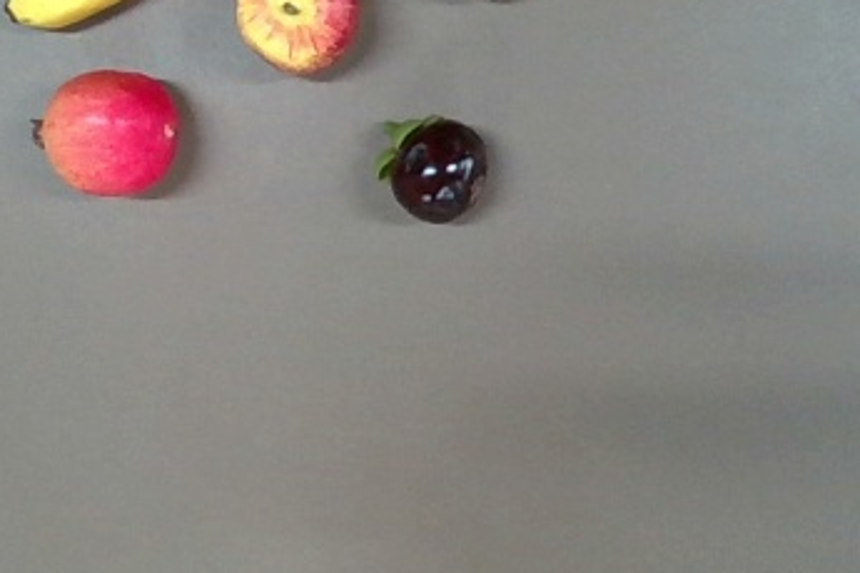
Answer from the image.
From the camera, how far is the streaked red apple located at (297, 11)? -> Its depth is about 54.2cm.
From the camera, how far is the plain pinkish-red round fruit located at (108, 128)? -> Its depth is about 55.6cm.
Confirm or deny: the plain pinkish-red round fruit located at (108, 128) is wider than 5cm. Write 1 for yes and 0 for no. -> 1
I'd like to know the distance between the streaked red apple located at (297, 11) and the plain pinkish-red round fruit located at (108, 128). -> About 12.8cm apart.
